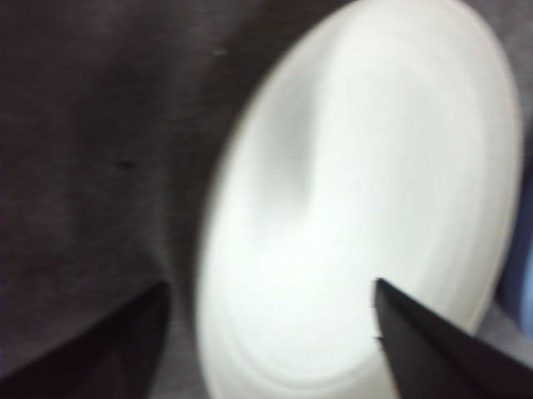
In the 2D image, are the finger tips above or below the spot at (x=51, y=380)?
In the 2D image, the finger tips are above the spot at (x=51, y=380).
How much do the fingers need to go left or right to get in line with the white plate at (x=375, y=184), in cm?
4.8 cm right, approximately.
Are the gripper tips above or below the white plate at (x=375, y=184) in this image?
In the image, the gripper tips are below the white plate at (x=375, y=184).
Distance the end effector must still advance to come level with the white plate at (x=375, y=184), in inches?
Around 2.6 in to go.
